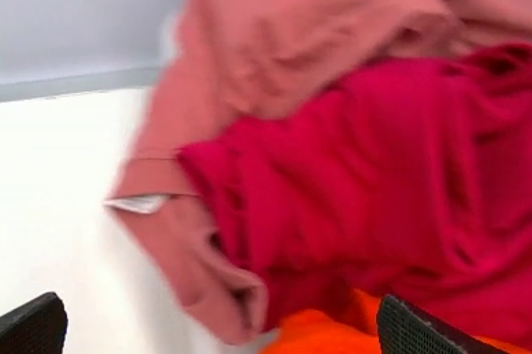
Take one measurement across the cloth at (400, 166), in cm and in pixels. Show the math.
True span ≈ 15.2 cm
Edges: (354, 71), (481, 332)
Span in pixels = √((481 - 354)² + (332 - 71)²) = 290 px
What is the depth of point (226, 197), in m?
0.28
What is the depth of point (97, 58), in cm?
47.9
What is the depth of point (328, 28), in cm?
28.1
